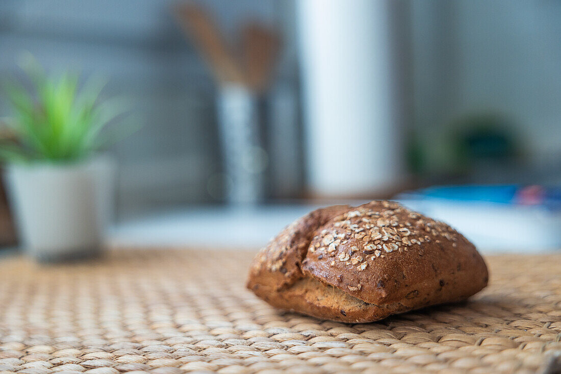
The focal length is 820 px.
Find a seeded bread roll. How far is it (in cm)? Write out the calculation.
Pixel: (365, 263)
Endpoints: (251, 268), (481, 260)
Apparent size = sqrt((481 - 251)^2 + (268 - 260)^2) = 230 px
Real size ≈ 11.6 cm
Distance from the camera = focal length * real size / apparent size = 820 * 11.6 / 230 = 41.4 cm
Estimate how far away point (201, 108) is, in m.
1.249
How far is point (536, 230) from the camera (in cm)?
60.4
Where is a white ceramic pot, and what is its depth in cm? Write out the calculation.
Pixel: (61, 207)
Endpoints: (16, 223), (113, 187)
Apparent size = sqrt((113 - 16)^2 + (223 - 187)^2) = 103 px
Real size ≈ 7.8 cm
Distance from the camera = focal length * real size / apparent size = 820 * 7.8 / 103 = 62.1 cm
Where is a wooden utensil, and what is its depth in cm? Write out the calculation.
Pixel: (209, 43)
Endpoints: (181, 4), (240, 82)
Apparent size = sqrt((240 - 181)^2 + (82 - 4)^2) = 98 px
Real size ≈ 11.9 cm
Distance from the camera = focal length * real size / apparent size = 820 * 11.9 / 98 = 99.6 cm
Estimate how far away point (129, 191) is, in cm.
108.5
